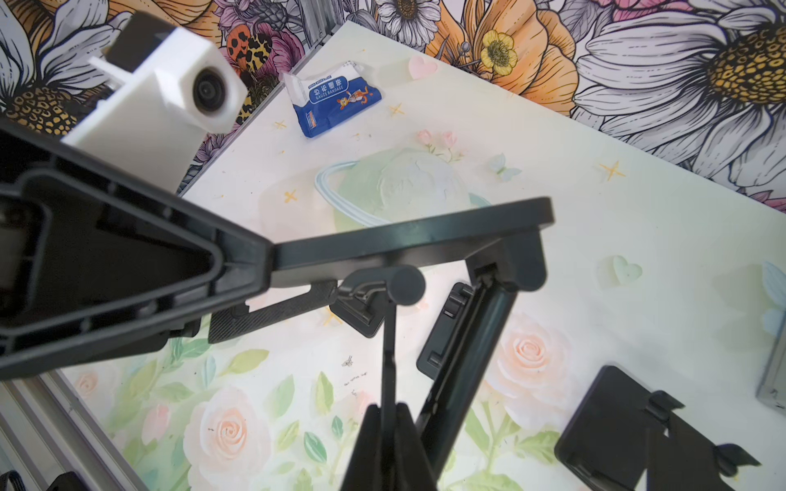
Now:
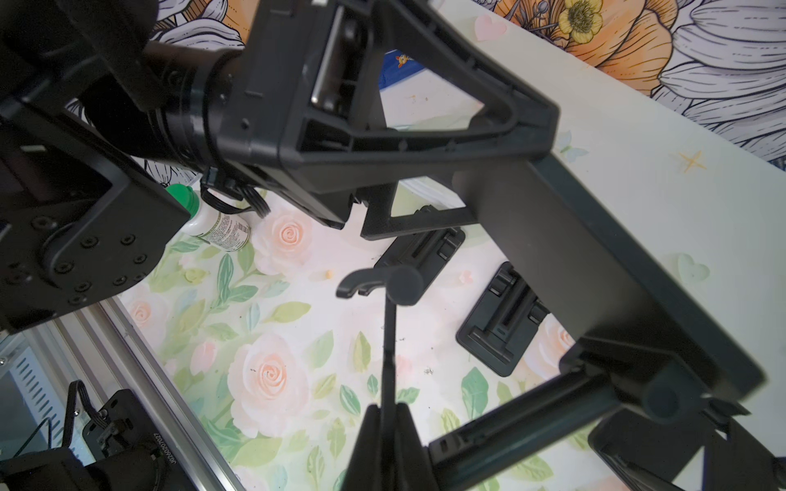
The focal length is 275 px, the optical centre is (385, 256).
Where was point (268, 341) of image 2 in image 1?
[225, 395]
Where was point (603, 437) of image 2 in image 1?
[567, 447]
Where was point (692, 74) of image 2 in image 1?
[599, 95]
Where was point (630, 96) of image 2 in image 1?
[552, 118]
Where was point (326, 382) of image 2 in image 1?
[289, 431]
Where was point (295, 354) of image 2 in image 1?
[255, 406]
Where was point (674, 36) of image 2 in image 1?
[577, 65]
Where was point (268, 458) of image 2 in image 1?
out of view
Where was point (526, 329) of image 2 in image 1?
[482, 347]
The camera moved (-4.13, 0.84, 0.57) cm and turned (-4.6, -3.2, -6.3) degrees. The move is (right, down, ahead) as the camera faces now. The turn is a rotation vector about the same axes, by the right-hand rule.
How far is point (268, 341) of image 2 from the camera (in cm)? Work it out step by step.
Match in image 1: (225, 395)
Lens distortion: small, but non-square pixels can throw off triangulation
Depth by eye ≈ 36.0 cm
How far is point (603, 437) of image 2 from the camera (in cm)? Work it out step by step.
Match in image 1: (567, 447)
Lens distortion: small, but non-square pixels can throw off triangulation
Depth by eye ≈ 29.0 cm
